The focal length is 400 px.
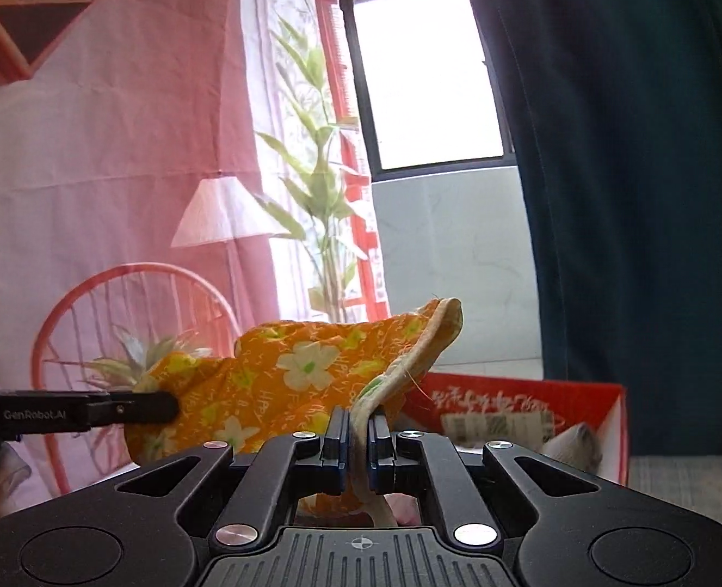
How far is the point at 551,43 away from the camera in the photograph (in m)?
0.37

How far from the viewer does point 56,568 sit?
3.7 centimetres

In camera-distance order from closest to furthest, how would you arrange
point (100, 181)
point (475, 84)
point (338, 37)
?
point (100, 181)
point (338, 37)
point (475, 84)

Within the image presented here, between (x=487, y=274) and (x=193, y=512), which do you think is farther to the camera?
(x=487, y=274)

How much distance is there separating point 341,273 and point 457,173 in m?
1.21

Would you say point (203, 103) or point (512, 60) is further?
point (203, 103)

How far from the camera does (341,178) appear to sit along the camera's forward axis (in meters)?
1.00

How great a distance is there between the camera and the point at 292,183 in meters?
0.87

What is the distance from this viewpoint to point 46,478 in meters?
0.43

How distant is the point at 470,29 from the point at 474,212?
1.07 m

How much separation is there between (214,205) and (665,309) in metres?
0.72

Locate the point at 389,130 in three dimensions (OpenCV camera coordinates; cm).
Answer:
(15.8, -89.2, 211.5)

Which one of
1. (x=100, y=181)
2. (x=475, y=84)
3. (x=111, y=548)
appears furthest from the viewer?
(x=475, y=84)

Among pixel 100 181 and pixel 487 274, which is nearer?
pixel 100 181

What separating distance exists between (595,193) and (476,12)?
0.882 ft

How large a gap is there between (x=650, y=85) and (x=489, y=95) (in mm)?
1854

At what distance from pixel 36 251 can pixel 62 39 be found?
355 millimetres

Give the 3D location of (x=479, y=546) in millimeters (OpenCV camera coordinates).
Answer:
(18, 38, 51)

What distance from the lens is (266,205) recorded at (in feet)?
2.66

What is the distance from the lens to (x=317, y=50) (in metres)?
0.94

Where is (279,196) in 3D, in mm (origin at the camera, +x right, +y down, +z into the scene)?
(-171, -208, 841)

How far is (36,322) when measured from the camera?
0.44m

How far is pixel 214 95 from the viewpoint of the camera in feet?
2.27
